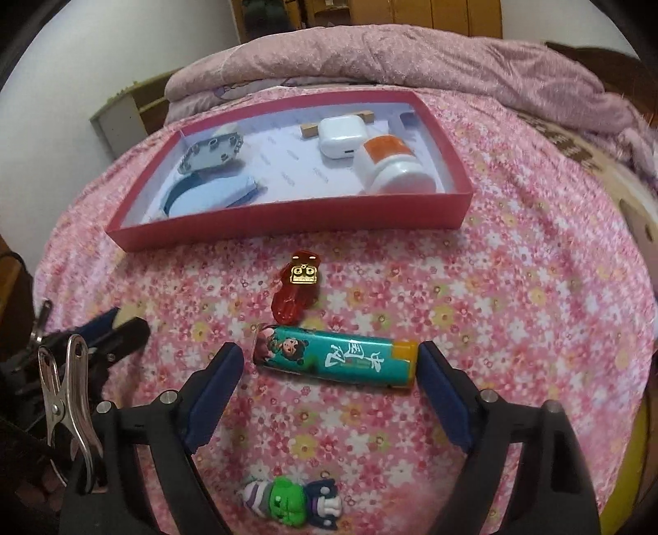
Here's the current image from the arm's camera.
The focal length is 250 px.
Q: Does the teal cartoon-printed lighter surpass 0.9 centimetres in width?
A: yes
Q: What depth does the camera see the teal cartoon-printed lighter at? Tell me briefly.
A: Roughly 11.4 centimetres.
